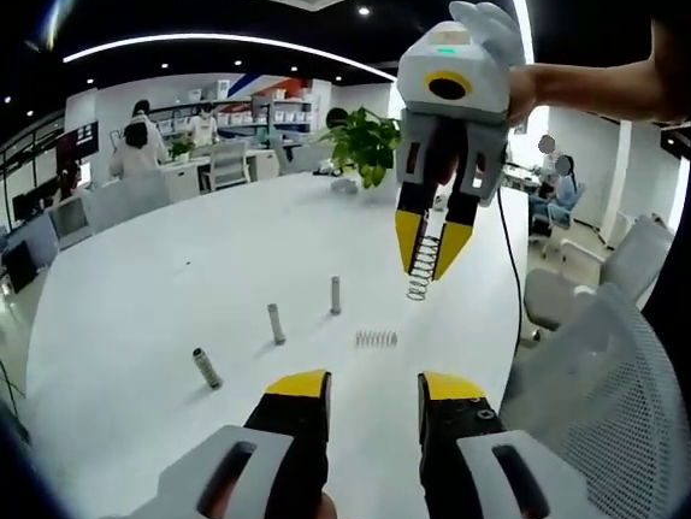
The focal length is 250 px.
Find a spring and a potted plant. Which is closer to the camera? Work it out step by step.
Spring: pixel (367, 338), depth ≈ 32.2 cm
Potted plant: pixel (365, 137), depth ≈ 75.2 cm
Depths: 32.2 < 75.2
Answer: spring
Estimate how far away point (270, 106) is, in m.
3.343
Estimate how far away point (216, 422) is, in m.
0.179
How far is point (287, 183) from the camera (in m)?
1.104
